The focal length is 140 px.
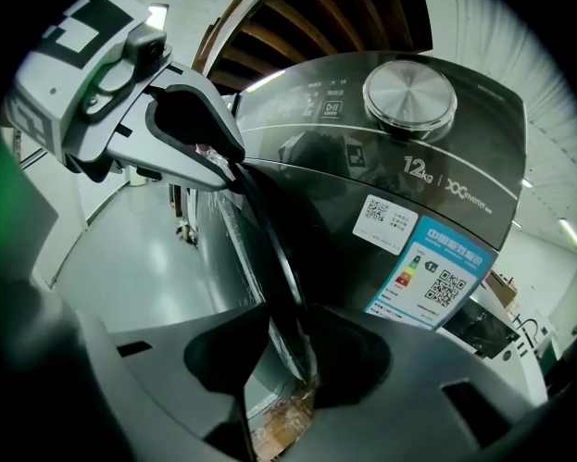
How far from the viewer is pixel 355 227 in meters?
0.112

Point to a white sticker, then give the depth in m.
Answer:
(385,222), 0.096 m

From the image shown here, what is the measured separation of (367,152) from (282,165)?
0.092 meters

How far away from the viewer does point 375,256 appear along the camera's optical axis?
10.4 cm

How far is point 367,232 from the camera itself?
107 millimetres

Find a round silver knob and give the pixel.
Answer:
(415,93)

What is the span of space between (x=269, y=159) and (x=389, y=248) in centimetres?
16.1

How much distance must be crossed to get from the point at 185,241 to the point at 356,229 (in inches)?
57.61

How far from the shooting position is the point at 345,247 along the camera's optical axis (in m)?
0.120

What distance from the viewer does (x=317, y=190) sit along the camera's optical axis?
13.1cm

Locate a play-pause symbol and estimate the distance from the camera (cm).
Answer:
(332, 108), 10.4 cm

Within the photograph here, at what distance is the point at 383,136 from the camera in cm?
8.4

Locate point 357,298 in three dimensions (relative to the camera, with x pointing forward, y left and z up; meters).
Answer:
(0.118, -0.066, -0.064)

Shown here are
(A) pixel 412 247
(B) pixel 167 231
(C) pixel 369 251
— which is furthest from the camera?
(B) pixel 167 231

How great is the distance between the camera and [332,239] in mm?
128

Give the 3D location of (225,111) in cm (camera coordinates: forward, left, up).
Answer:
(10.9, 6.2, 12.0)

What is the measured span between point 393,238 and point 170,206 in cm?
248.0

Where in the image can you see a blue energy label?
(440, 273)

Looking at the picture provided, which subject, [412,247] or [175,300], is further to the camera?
[175,300]

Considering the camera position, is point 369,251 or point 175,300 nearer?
point 369,251

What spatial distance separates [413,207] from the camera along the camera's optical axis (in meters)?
0.082
